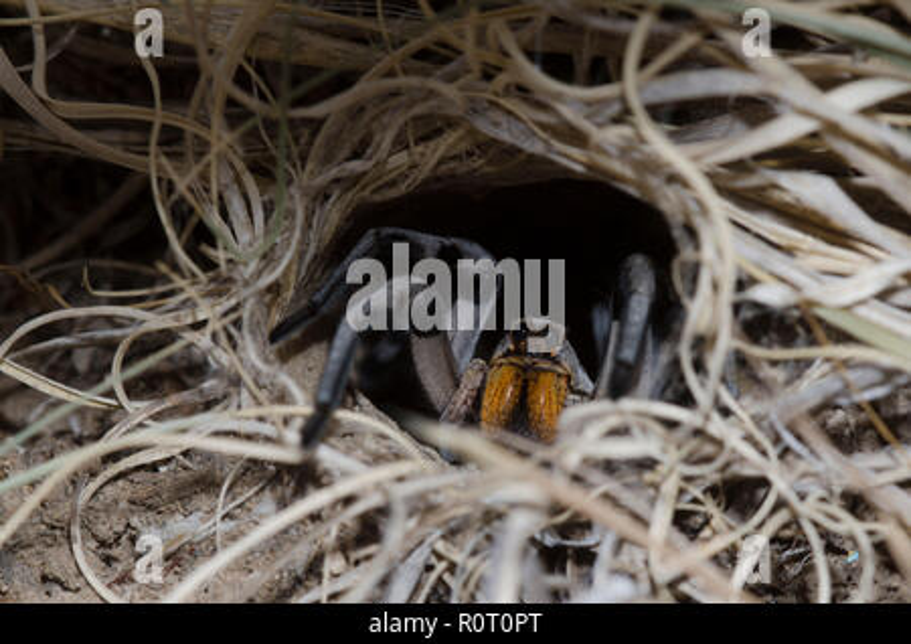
i need the depth for the spider at (468, 357)
No need to be exact. Answer: 4 inches
How far away from the viewer does the point at (845, 367) sit? No need to be exact. Answer: 3 inches
Need depth of the point at (835, 420) from the camera. No need to be exact. Answer: 3 inches
For this image, determine the depth of the point at (798, 292). No need to be exact. Answer: 3 inches
